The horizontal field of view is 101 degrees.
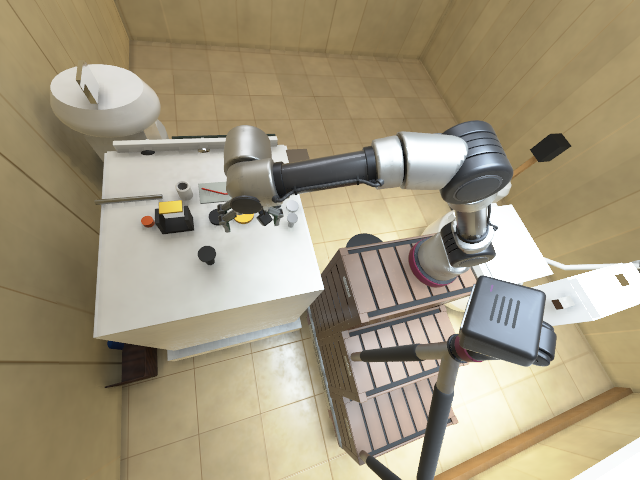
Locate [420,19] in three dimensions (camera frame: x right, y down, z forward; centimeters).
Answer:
(105.9, -232.4, 277.8)

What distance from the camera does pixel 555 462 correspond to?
4.352 ft

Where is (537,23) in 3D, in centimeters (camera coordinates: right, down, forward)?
(166.9, -166.1, 202.3)

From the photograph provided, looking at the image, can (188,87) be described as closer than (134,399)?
No

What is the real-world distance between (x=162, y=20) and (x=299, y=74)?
1219mm

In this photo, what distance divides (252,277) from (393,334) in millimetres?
637

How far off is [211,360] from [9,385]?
2.633ft

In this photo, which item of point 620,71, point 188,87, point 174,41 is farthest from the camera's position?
point 174,41

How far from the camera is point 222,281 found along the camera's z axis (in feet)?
2.569

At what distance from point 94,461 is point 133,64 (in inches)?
106.26

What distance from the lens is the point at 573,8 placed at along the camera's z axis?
1.814 m

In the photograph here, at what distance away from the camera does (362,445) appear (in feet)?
3.555

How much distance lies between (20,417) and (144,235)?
0.605m

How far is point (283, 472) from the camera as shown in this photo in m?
1.304

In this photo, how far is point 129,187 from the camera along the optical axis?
0.844 meters

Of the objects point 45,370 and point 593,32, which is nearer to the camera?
point 45,370

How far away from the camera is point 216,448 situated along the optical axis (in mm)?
1289

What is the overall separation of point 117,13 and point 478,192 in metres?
3.048

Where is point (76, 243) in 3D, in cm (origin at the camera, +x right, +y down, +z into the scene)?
(-103.4, 1.5, 111.9)

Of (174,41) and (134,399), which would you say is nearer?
(134,399)

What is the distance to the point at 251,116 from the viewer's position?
2242 mm

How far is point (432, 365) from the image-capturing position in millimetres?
1051

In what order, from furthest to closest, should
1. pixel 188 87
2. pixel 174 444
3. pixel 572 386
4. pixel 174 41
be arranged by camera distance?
pixel 174 41
pixel 188 87
pixel 572 386
pixel 174 444
